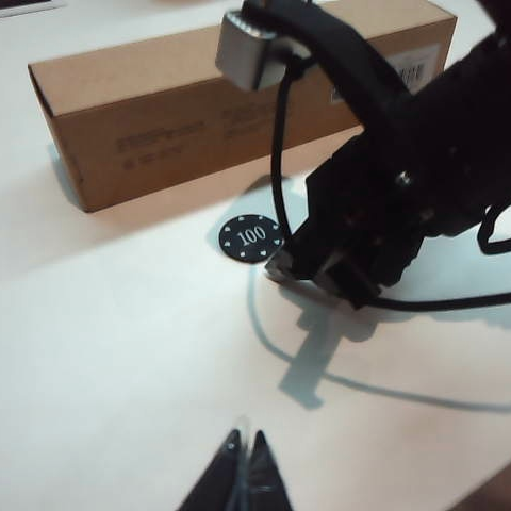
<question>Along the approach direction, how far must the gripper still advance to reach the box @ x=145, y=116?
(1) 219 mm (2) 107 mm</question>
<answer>(1) 219 mm</answer>
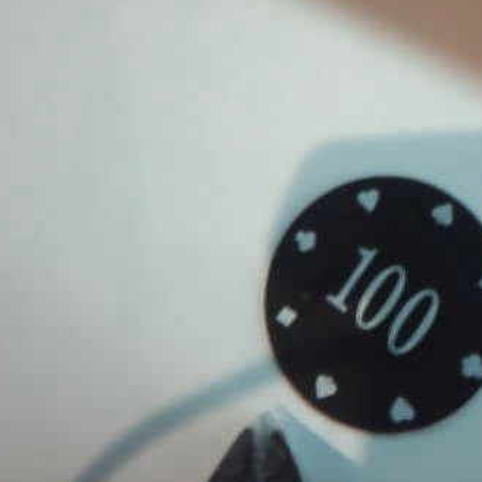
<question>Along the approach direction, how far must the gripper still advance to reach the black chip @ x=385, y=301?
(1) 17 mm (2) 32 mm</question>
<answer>(1) 17 mm</answer>
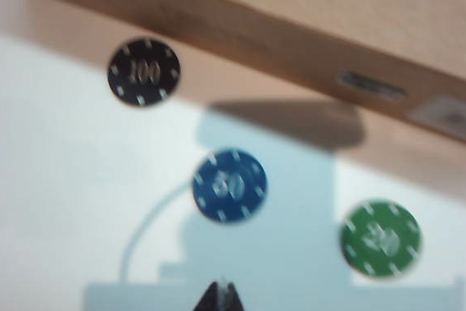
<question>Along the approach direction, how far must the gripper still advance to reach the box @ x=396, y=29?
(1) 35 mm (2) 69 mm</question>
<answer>(2) 69 mm</answer>
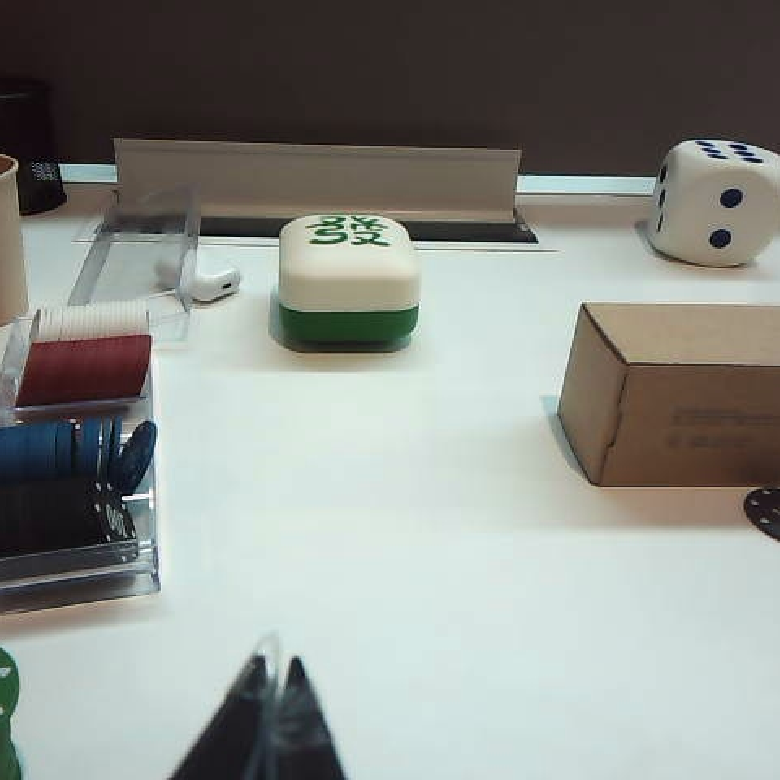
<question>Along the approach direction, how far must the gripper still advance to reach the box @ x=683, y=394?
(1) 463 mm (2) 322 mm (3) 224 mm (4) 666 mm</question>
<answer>(3) 224 mm</answer>
